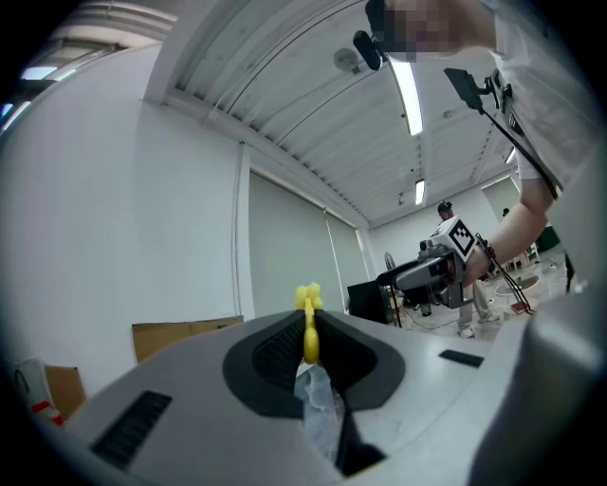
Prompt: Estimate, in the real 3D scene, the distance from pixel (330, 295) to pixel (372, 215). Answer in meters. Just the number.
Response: 3.44

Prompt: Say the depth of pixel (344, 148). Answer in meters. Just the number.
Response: 2.01

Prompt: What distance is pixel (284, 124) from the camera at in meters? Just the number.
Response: 1.49

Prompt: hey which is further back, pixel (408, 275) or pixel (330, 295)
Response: pixel (330, 295)

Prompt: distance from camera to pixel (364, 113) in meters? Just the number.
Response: 1.44

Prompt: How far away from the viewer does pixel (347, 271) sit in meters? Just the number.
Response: 2.91

